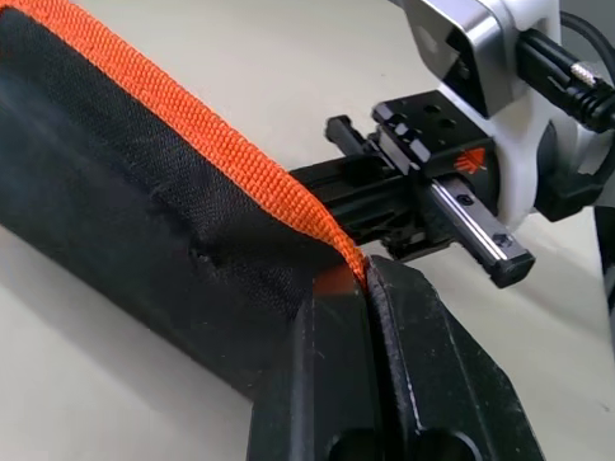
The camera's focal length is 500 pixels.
[request] Distance of point (x=216, y=267) from the lens?
[1] 6.8 cm
[2] 12.4 cm
[3] 3.7 cm
[reply] [2]
[request] In this picture, how far from the camera is point (x=398, y=299)?
[1] 15.7 cm
[2] 3.6 cm
[3] 1.7 cm
[4] 7.5 cm
[reply] [4]
[request] how far is point (x=76, y=136) from point (x=522, y=310) in real life
[1] 46.7 cm
[2] 21.5 cm
[3] 9.9 cm
[4] 101.5 cm
[reply] [2]
[request] In terms of distance from the camera, does point (x=418, y=342) exceed point (x=601, y=321)?
[1] Yes
[2] No
[reply] [2]
[request] From the camera, how far is point (x=76, y=136)?
[1] 12.9 cm
[2] 6.5 cm
[3] 25.6 cm
[reply] [1]
[request] Which one is deeper in the image, point (x=522, y=310) or point (x=342, y=316)?
[1] point (x=522, y=310)
[2] point (x=342, y=316)
[reply] [1]
[request] I'm wondering how far point (x=601, y=321) is from point (x=342, y=316).
[1] 16.2 cm
[2] 26.1 cm
[reply] [2]
